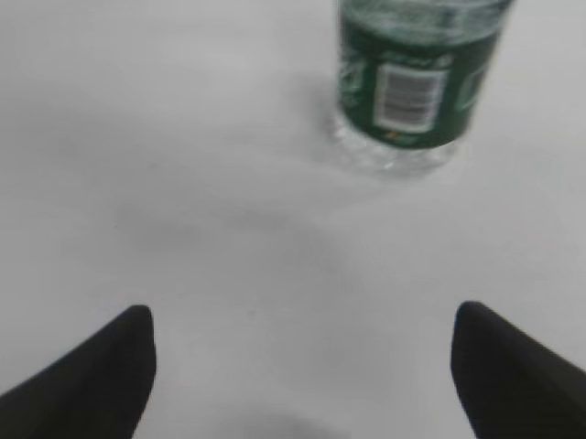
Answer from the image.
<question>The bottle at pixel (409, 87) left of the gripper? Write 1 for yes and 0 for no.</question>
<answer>0</answer>
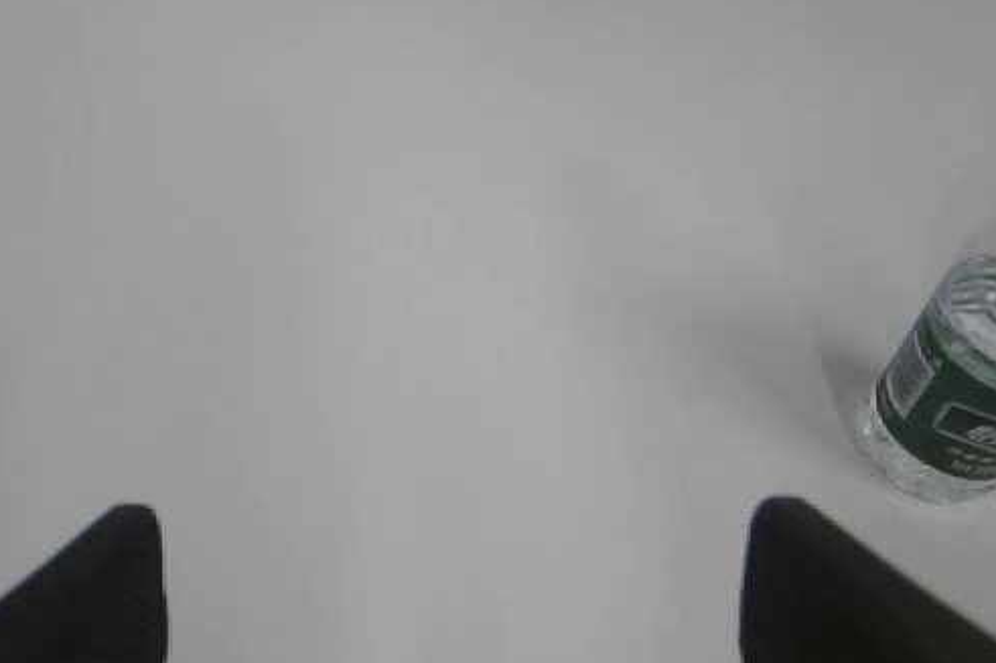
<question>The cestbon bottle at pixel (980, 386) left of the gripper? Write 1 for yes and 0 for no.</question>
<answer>0</answer>
